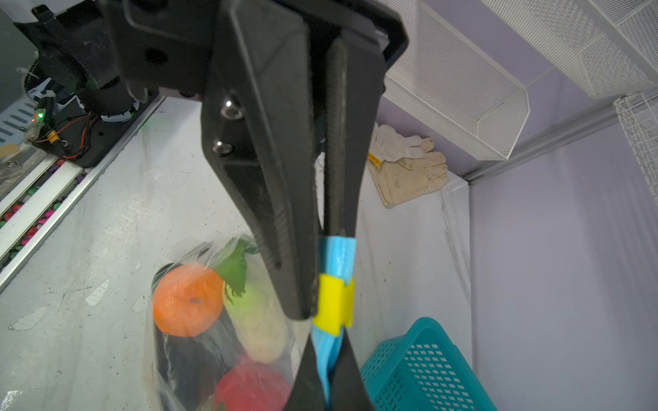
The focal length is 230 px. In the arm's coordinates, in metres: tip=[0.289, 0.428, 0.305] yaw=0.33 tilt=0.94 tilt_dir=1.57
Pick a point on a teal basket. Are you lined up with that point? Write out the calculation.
Teal basket: pixel (416, 373)
Spot straight below the gripper: (240, 311)
Offset right in the image ≈ 0.283 m
Offset up in the image ≈ -0.091 m
Image right, in the arm's axes = (cos(yaw), sin(yaw)) = (cos(0.33), sin(0.33)) = (0.946, 0.324)
Image up, in the arm's axes = (-sin(yaw), cos(yaw)) = (-0.324, 0.946)
Move = offset right × image right + offset up × image up = 0.283 × (0.946, 0.324) + (-0.091) × (-0.324, 0.946) = (0.297, 0.006) m
New position = tip + move = (0.289, 0.428) + (0.297, 0.006) = (0.586, 0.434) m
Length of the move = √(0.297² + 0.006²) = 0.297 m
Lined up (within 0.02 m)? 0.297 ≥ 0.02, so no
